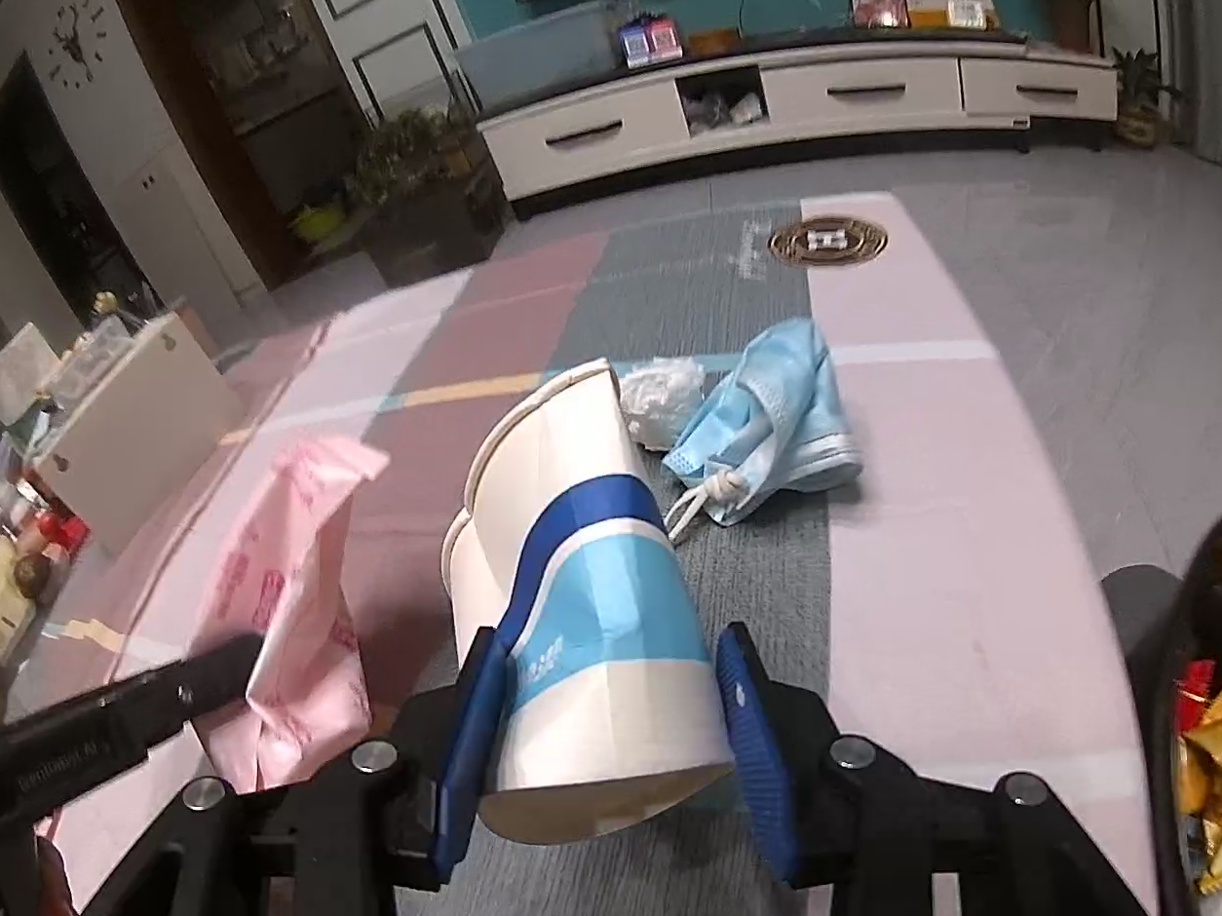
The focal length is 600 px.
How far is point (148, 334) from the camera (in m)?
0.377
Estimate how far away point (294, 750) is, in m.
0.159
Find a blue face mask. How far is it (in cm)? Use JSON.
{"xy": [769, 430], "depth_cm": 20.3}
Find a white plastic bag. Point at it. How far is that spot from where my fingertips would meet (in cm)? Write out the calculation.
Where the fingertips would meet: pixel (623, 654), depth ≈ 12.9 cm
White plastic bag: pixel (661, 394), depth ≈ 23.9 cm
Forward = object depth - fingertip depth = 23.9 - 12.9 = 11.0 cm
Right of the fingertips ≈ 1.6 cm
Down from the fingertips ≈ -7.5 cm
Distance = √(forward² + right² + down²) = √(11.0² + 1.6² + (-7.5)²) = 13.4 cm
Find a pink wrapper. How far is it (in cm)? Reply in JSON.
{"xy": [282, 561], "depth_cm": 17.7}
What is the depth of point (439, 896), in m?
0.161
